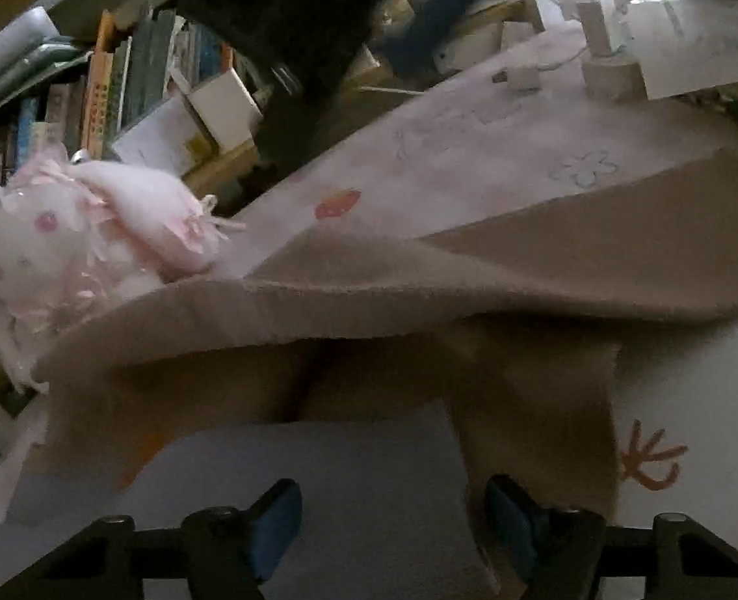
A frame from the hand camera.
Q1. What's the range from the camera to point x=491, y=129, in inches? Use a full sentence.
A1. Point x=491, y=129 lies at roughly 13.9 inches from the camera.

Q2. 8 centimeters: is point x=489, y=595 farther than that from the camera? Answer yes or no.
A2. yes

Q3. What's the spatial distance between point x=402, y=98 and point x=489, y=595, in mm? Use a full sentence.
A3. The segment joining point x=402, y=98 and point x=489, y=595 has a length of 461 millimeters.

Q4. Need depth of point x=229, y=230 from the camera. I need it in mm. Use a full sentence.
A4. In camera coordinates, point x=229, y=230 has a depth of 402 millimeters.

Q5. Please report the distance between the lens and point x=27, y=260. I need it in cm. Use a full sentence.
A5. The depth of point x=27, y=260 is 30.1 centimeters.

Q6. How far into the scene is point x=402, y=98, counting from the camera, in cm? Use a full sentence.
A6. The distance between the lens and point x=402, y=98 is 47.4 centimeters.

